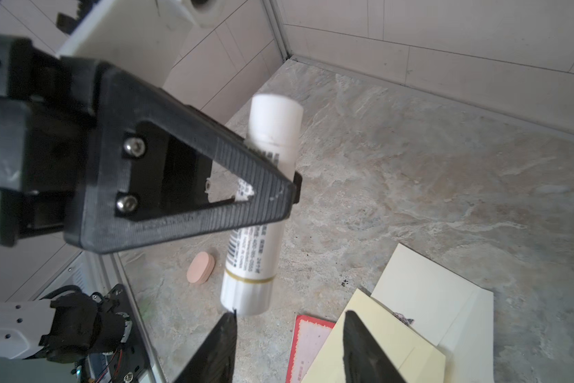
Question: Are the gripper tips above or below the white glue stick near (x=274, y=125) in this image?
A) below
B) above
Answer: A)

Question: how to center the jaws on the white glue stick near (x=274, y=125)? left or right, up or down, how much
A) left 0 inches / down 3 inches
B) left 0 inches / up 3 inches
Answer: B)

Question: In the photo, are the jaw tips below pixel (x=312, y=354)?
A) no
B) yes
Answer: A)

